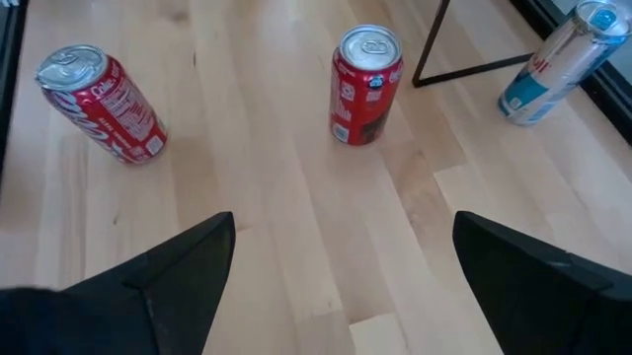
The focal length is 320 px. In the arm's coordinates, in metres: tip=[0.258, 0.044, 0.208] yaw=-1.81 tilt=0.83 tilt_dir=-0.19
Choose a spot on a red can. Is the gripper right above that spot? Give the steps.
Red can: pixel (91, 90)
Going straight down, the gripper lands at: (339, 301)
Offset right in the picture ≈ -0.201 m
Offset up in the picture ≈ 0.148 m
Picture right, in the arm's axes = (cos(yaw), sin(yaw)) = (cos(-1.81), sin(-1.81)) = (-0.237, -0.972)
Picture up, in the arm's axes = (-sin(yaw), cos(yaw)) = (0.972, -0.237)
Move = offset right × picture right + offset up × picture up = -0.201 × (-0.237, -0.972) + 0.148 × (0.972, -0.237) = (0.191, 0.160) m
Target = tip + move = (0.258, 0.044) + (0.191, 0.160) = (0.449, 0.204) m
Distance to move = √(0.191² + 0.160²) = 0.249 m
Lined up (within 0.02 m)? 0.249 ≥ 0.02, so no
